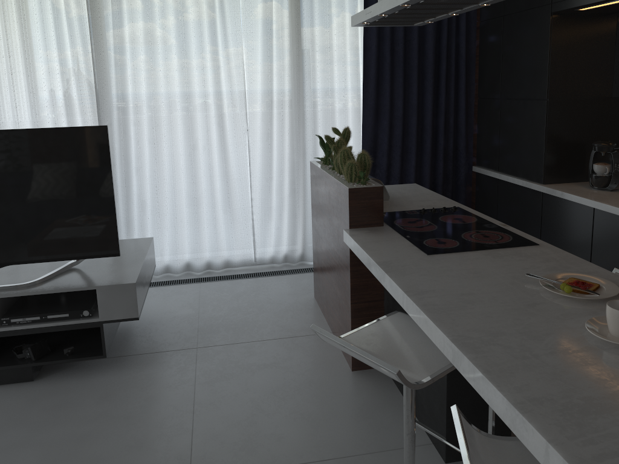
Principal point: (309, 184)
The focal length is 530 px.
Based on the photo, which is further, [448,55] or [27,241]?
[448,55]

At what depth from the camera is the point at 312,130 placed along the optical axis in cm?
428

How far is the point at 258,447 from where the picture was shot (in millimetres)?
2191

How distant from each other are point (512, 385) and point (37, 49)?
389cm

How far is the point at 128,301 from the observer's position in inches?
107

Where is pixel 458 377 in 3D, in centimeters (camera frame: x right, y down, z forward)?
(56, 73, 201)

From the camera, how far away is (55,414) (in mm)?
2468

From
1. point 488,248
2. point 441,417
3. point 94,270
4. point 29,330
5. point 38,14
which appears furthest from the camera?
point 38,14

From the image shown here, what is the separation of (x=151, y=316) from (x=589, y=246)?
9.06ft

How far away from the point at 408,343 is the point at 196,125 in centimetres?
288

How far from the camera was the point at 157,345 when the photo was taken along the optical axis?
3108 mm

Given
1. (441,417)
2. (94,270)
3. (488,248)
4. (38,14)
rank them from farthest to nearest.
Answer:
(38,14) → (94,270) → (488,248) → (441,417)

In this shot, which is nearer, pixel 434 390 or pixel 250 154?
pixel 434 390

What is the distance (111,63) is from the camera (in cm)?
398

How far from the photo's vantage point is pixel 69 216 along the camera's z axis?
110 inches

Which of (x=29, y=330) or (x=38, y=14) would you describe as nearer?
(x=29, y=330)

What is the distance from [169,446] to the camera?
2219mm

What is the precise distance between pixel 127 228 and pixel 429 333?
309cm

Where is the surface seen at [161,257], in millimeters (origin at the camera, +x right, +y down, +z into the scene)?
(-1173, 577, 4237)

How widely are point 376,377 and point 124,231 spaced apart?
236 centimetres

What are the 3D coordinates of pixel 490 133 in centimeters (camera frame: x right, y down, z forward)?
(143, -40, 421)

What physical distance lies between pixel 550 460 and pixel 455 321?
0.56m

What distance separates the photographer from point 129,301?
2.71m
